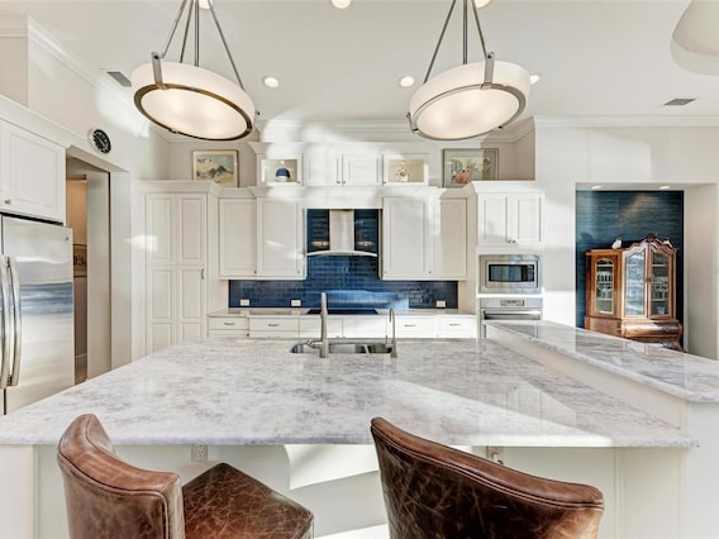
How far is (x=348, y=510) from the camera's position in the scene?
1.21m

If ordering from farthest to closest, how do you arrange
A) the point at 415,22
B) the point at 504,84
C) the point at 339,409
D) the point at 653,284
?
the point at 653,284
the point at 415,22
the point at 504,84
the point at 339,409

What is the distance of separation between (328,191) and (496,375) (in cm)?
283

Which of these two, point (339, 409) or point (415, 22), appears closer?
point (339, 409)

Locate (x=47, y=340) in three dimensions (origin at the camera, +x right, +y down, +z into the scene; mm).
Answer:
(-2062, 472, 2185)

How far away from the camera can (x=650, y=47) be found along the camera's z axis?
272 centimetres

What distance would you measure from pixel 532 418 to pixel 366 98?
3230 millimetres

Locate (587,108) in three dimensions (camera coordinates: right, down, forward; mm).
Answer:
(2341, -1661, 3649)

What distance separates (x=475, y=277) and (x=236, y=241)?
2.70 m

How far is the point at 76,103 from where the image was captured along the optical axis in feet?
9.19

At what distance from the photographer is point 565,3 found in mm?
2264

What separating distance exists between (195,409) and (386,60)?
287 centimetres

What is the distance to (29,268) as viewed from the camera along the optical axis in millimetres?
2030

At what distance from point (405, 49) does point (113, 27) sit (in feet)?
6.99

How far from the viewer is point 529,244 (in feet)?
12.1

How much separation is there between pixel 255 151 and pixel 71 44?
1796mm

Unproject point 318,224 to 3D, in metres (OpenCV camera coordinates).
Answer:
(-0.51, -0.55, 4.19)

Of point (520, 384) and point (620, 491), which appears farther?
point (520, 384)

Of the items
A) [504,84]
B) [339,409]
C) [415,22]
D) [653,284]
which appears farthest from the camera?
[653,284]

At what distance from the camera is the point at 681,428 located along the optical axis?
1.00 metres

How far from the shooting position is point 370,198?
153 inches

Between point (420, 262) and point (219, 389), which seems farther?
point (420, 262)

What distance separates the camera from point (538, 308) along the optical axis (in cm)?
368
